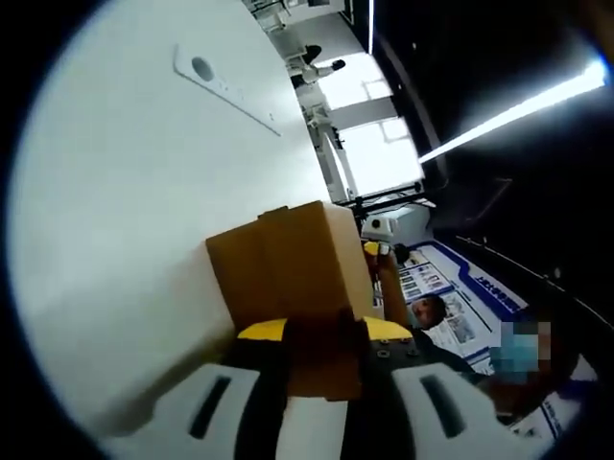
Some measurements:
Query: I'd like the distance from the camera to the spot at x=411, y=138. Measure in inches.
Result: 161.3 inches from the camera.
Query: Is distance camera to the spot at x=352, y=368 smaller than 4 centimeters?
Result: No.
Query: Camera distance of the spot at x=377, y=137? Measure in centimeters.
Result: That's 422.7 centimeters.
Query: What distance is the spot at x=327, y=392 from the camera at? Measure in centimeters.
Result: I'd say 11.6 centimeters.
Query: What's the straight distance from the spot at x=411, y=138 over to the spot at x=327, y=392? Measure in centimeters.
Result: 516.9 centimeters or so.
